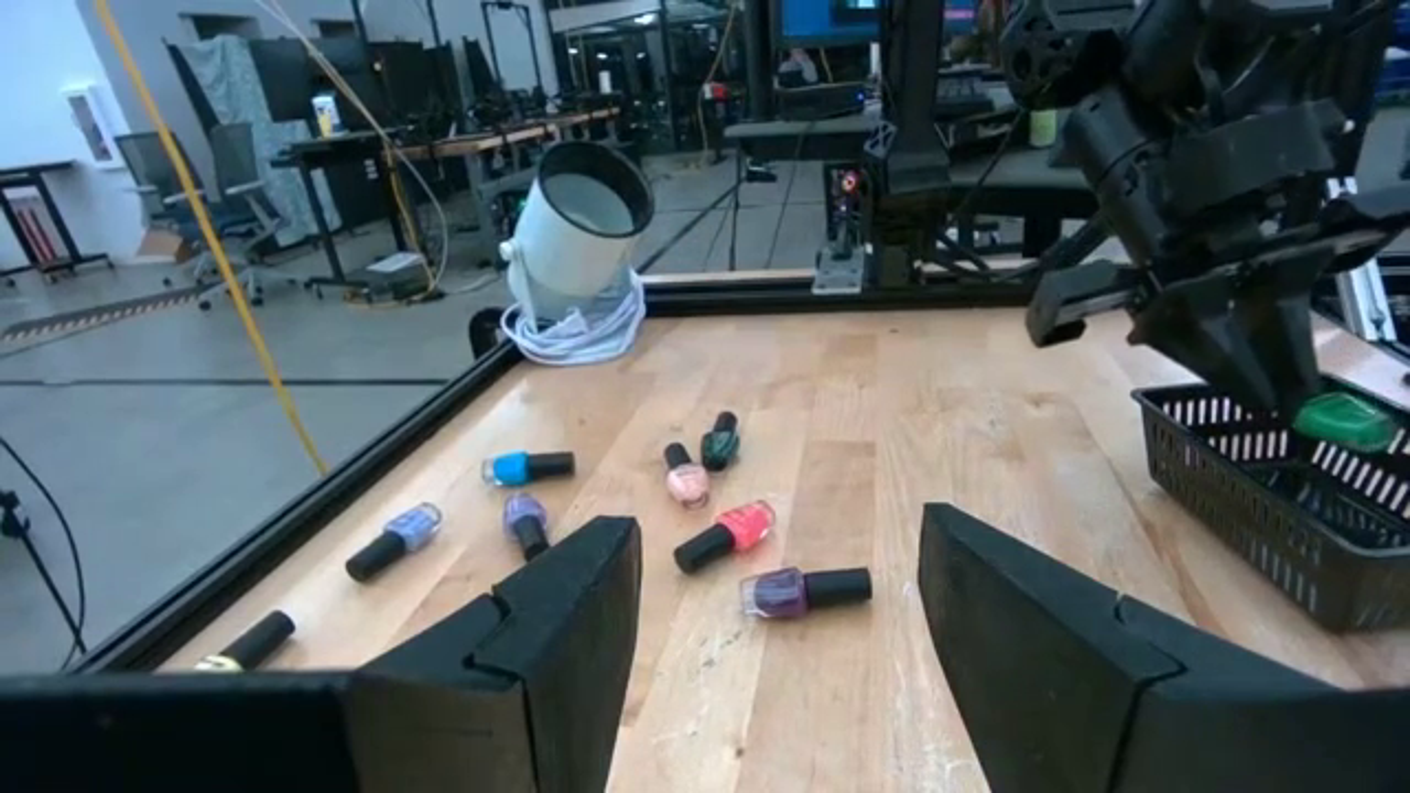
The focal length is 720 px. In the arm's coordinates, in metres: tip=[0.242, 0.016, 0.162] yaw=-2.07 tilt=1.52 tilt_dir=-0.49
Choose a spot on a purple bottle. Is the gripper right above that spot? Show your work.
Purple bottle: at (781, 593)
Going straight down, the gripper lands: below the picture
Error right in the picture: about 0.006 m
Error up in the picture: about 0.187 m
Picture right, in the arm's axes = (cos(yaw), sin(yaw)) = (cos(-2.07), sin(-2.07)) = (-0.479, -0.878)
Picture up, in the arm's axes = (-sin(yaw), cos(yaw)) = (0.878, -0.479)
Move = error right * picture right + error up * picture up = 0.006 * (-0.479, -0.878) + 0.187 * (0.878, -0.479) = (0.161, -0.095) m
Target = tip + move = (0.242, 0.016) + (0.161, -0.095) = (0.403, -0.079) m
Length of the move = sqrt(0.161^2 + (-0.095)^2) = 0.187 m
Lined up (within 0.02 m)? 0.187 >= 0.02, so no
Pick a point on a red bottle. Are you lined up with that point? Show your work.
Red bottle: at (741, 527)
Going straight down, the gripper lands: below the picture
Error right in the picture: about -0.010 m
Error up in the picture: about 0.244 m
Picture right, in the arm's axes = (cos(yaw), sin(yaw)) = (cos(-2.07), sin(-2.07)) = (-0.479, -0.878)
Picture up, in the arm's axes = (-sin(yaw), cos(yaw)) = (0.878, -0.479)
Move = error right * picture right + error up * picture up = -0.010 * (-0.479, -0.878) + 0.244 * (0.878, -0.479) = (0.219, -0.108) m
Target = tip + move = (0.242, 0.016) + (0.219, -0.108) = (0.461, -0.092) m
Length of the move = sqrt(0.219^2 + (-0.108)^2) = 0.244 m
Lined up (within 0.02 m)? 0.244 >= 0.02, so no
